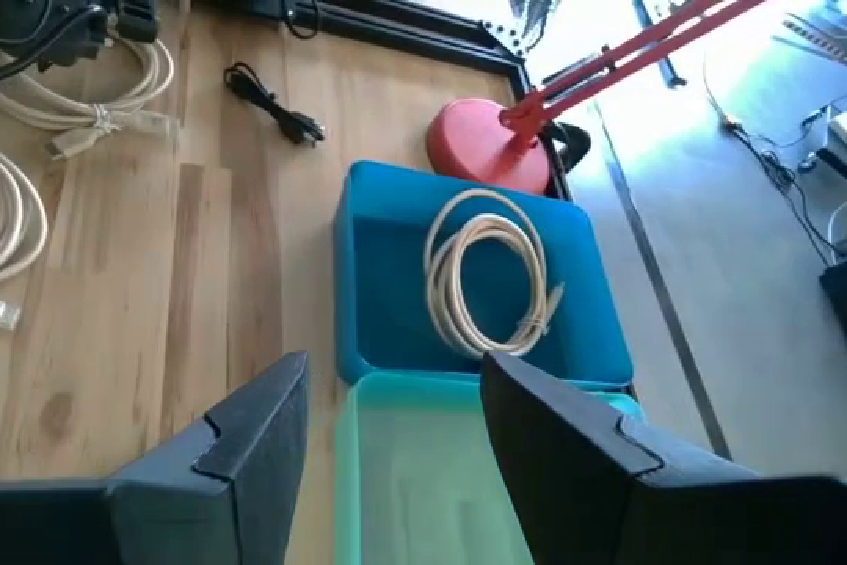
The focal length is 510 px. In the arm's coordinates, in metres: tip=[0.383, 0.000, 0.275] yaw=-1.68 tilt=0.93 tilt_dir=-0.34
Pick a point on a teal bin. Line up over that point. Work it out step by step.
Teal bin: at (424, 507)
Where the gripper would land: (245, 516)
Error right in the image ≈ 0.136 m
Error up in the image ≈ 0.012 m
Image right, in the arm's axes = (cos(yaw), sin(yaw)) = (cos(-1.68), sin(-1.68)) = (-0.109, -0.994)
Image up, in the arm's axes = (-sin(yaw), cos(yaw)) = (0.994, -0.109)
Move = error right * image right + error up * image up = 0.136 * (-0.109, -0.994) + 0.012 * (0.994, -0.109) = (-0.003, -0.136) m
Goal = tip + move = (0.383, 0.000) + (-0.003, -0.136) = (0.380, -0.136) m
Distance to move = sqrt((-0.003)^2 + (-0.136)^2) = 0.136 m
Lined up before moving (within 0.02 m)? 0.136 >= 0.02, so no
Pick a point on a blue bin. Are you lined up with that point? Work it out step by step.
Blue bin: at (388, 339)
Where the gripper would land: (245, 516)
Error right in the image ≈ 0.107 m
Error up in the image ≈ 0.146 m
Image right, in the arm's axes = (cos(yaw), sin(yaw)) = (cos(-1.68), sin(-1.68)) = (-0.109, -0.994)
Image up, in the arm's axes = (-sin(yaw), cos(yaw)) = (0.994, -0.109)
Move = error right * image right + error up * image up = 0.107 * (-0.109, -0.994) + 0.146 * (0.994, -0.109) = (0.133, -0.122) m
Goal = tip + move = (0.383, 0.000) + (0.133, -0.122) = (0.516, -0.122) m
Distance to move = sqrt(0.133^2 + (-0.122)^2) = 0.180 m
Lined up (within 0.02 m)? 0.180 >= 0.02, so no
